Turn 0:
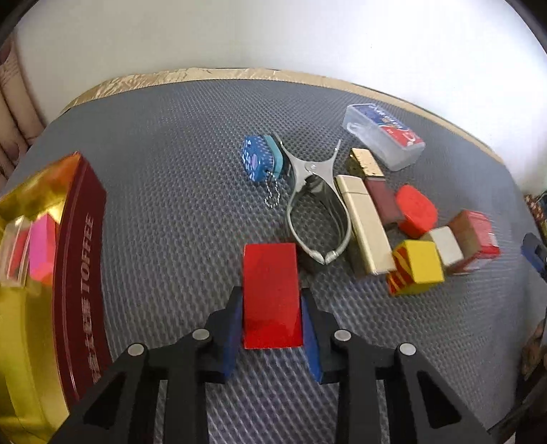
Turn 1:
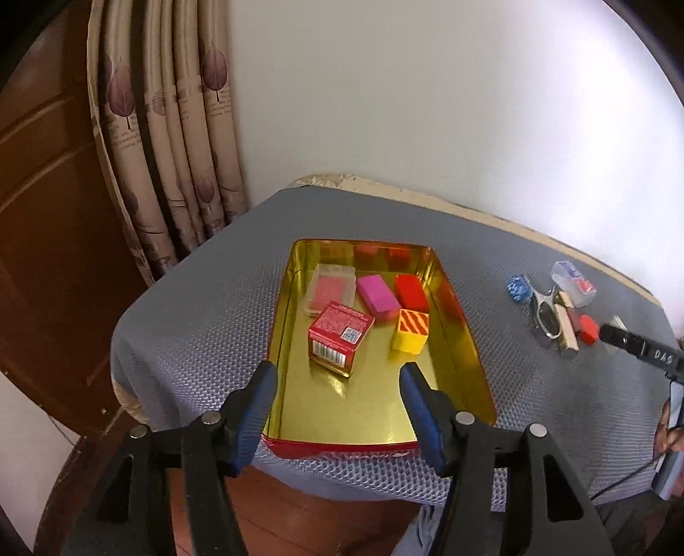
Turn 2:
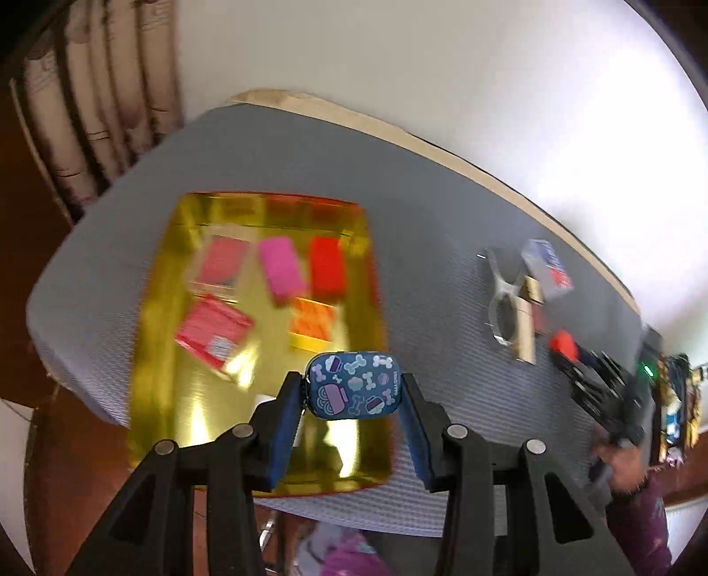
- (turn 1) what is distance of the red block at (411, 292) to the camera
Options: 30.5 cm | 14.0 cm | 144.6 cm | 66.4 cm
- 30.5 cm
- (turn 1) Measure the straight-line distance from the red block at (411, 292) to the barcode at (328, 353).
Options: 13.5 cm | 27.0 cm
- 13.5 cm
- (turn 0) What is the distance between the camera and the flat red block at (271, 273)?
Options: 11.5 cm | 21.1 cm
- 11.5 cm
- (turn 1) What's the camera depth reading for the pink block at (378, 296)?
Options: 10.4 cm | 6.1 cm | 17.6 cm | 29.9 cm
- 29.9 cm
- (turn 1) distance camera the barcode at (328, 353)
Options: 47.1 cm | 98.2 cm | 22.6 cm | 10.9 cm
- 22.6 cm
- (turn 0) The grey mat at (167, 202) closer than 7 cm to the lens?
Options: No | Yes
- No
